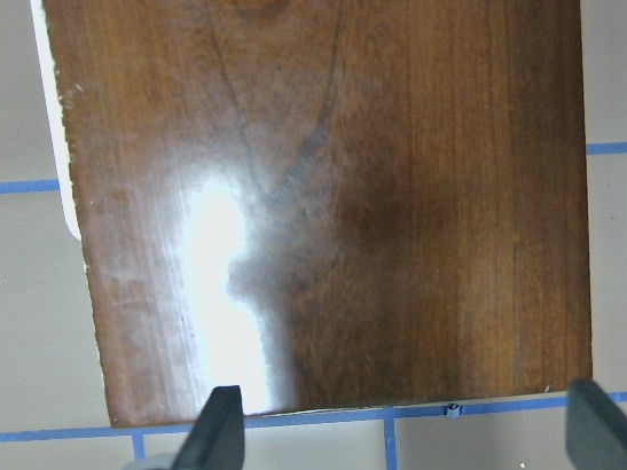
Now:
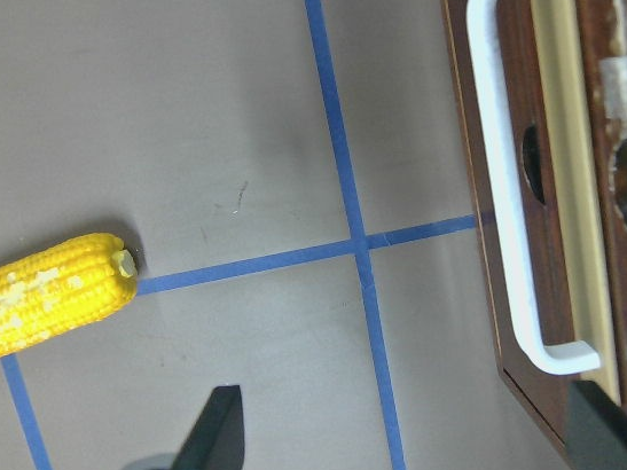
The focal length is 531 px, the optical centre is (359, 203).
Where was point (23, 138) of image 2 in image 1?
out of view
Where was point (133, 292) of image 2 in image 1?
out of view
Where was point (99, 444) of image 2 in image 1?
out of view
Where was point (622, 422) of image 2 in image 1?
on the gripper
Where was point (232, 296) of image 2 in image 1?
[8, 205]
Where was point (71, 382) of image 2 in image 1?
out of view
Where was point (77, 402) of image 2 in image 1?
out of view
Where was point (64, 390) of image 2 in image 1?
out of view
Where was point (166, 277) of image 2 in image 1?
out of view
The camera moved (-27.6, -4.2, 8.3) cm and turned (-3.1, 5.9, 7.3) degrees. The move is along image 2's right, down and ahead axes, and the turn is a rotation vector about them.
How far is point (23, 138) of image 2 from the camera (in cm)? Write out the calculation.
In image 1: out of view, so can't triangulate
Estimated depth ≈ 32.7 cm
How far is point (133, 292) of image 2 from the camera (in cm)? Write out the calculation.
In image 1: out of view, so can't triangulate
Estimated depth ≈ 32.5 cm
